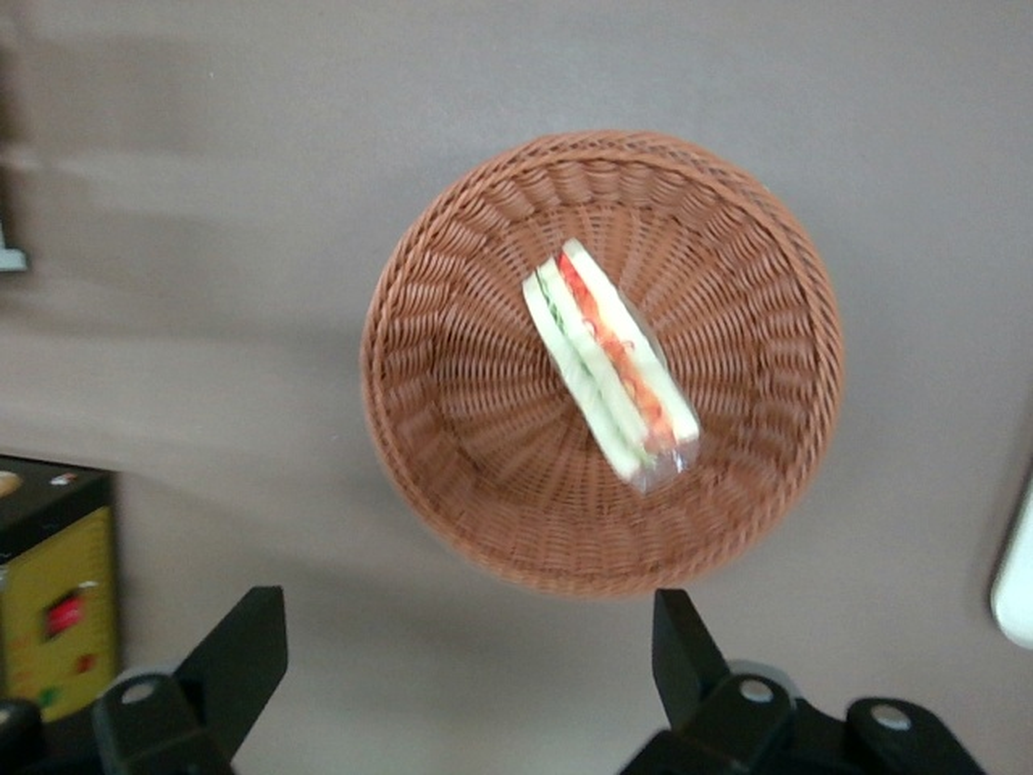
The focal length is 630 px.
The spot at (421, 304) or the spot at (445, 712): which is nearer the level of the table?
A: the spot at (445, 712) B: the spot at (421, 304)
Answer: A
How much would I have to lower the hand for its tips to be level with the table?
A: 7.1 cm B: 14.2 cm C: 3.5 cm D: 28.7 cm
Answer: D
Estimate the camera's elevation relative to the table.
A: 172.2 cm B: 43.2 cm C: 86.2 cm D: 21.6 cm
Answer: B
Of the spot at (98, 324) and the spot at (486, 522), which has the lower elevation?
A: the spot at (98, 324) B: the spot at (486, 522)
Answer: A
